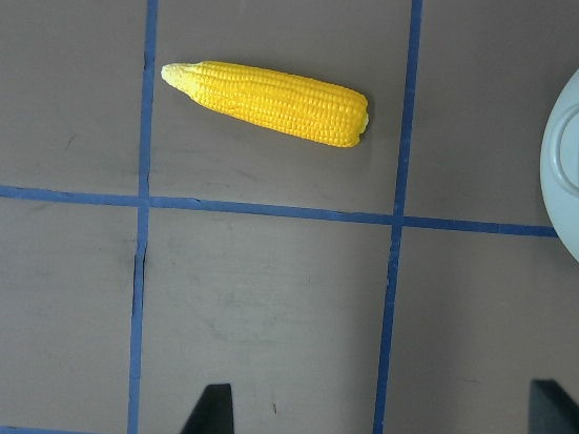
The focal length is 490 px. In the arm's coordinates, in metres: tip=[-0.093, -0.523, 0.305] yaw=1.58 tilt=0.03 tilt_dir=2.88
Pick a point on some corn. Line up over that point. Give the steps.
Corn: pixel (268, 103)
Where the gripper would land: (349, 254)
Gap right in the image ≈ -0.069 m
Gap up in the image ≈ 0.134 m
Image right, in the arm's axes = (cos(yaw), sin(yaw)) = (cos(1.58), sin(1.58)) = (-0.009, 1.000)
Image up, in the arm's axes = (-sin(yaw), cos(yaw)) = (-1.000, -0.009)
Move = gap right × image right + gap up × image up = -0.069 × (-0.009, 1.000) + 0.134 × (-1.000, -0.009) = (-0.133, -0.070) m
New position = tip + move = (-0.093, -0.523) + (-0.133, -0.070) = (-0.226, -0.593) m
Distance to move = √((-0.133)² + (-0.070)²) = 0.150 m
Already lined up (within 0.02 m)? 0.150 ≥ 0.02, so no
